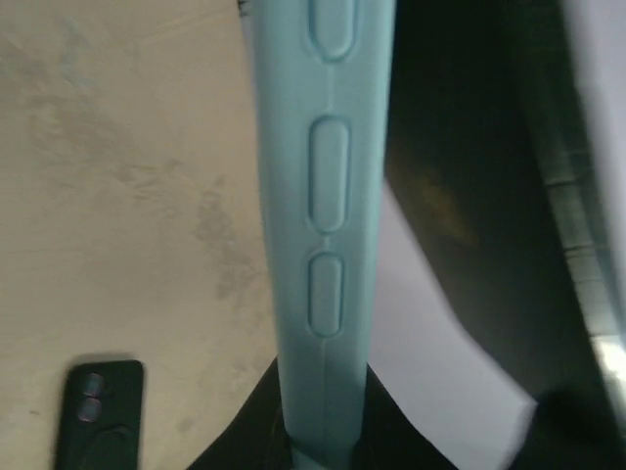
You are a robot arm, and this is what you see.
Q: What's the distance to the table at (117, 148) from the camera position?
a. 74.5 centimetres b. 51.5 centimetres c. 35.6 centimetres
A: c
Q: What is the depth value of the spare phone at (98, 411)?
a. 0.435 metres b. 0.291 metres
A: b
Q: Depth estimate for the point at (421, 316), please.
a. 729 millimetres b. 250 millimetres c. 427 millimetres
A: a
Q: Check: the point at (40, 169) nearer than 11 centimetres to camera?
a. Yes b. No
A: b
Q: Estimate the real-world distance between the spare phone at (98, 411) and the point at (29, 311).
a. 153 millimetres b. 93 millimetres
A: b
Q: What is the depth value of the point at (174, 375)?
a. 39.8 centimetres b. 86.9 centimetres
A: a
